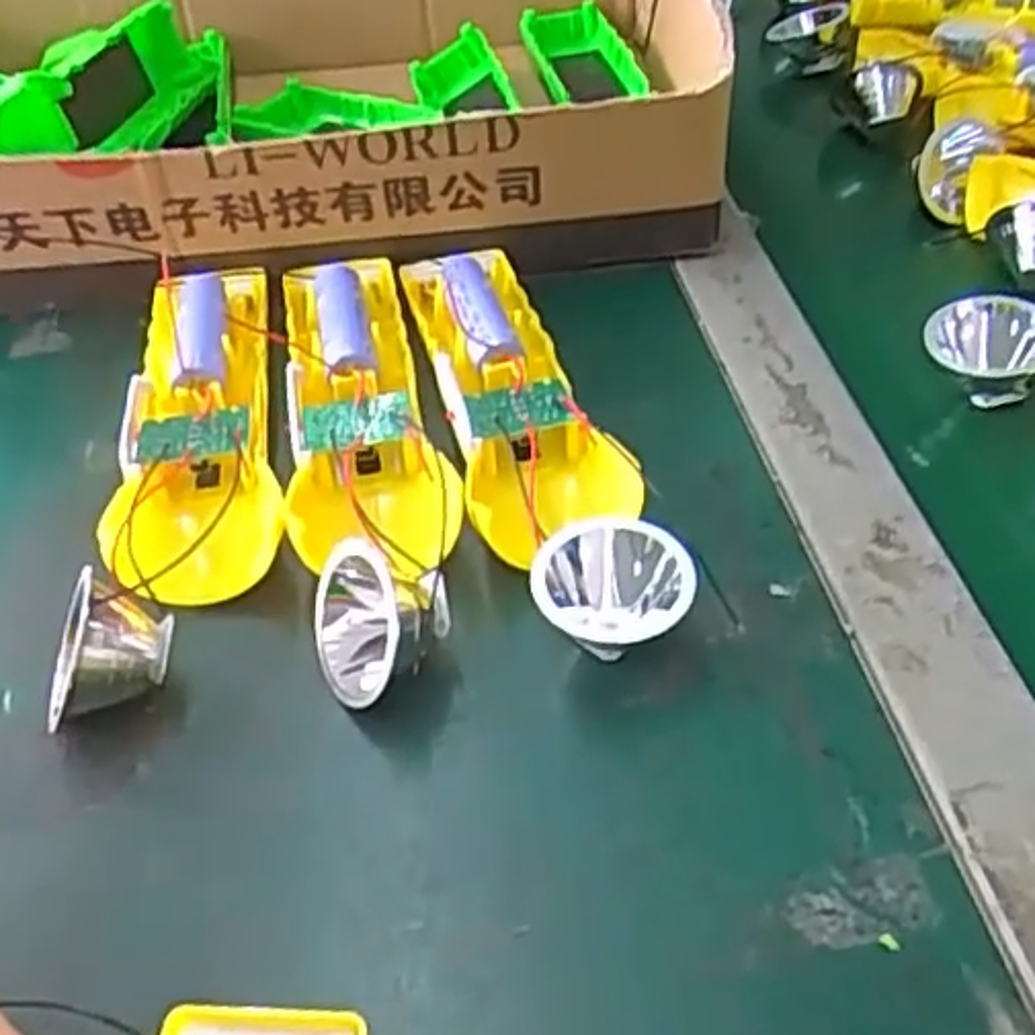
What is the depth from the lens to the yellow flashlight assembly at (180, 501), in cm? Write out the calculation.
Edges: (253, 269), (138, 697)
Actual size across the view ~ 14.4 cm
Size in the image = sqrt((253 - 138)**2 + (697 - 269)**2) = 443 px
Focal length ~ 1160 px
Distance from the camera = focal length * actual size / size in the image = 1160 * 14.4 / 443 = 37.7 cm
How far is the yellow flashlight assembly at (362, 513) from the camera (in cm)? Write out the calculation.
Edges: (362, 258), (368, 710)
Actual size across the view ~ 14.9 cm
Size in the image = sqrt((368 - 362)**2 + (710 - 258)**2) = 452 px
Distance from the camera = focal length * actual size / size in the image = 1160 * 14.9 / 452 = 38.2 cm
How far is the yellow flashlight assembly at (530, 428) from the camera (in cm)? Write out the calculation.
Edges: (409, 262), (649, 641)
Actual size across the view ~ 15.0 cm
Size in the image = sqrt((649 - 409)**2 + (641 - 262)**2) = 449 px
Distance from the camera = focal length * actual size / size in the image = 1160 * 15.0 / 449 = 38.8 cm
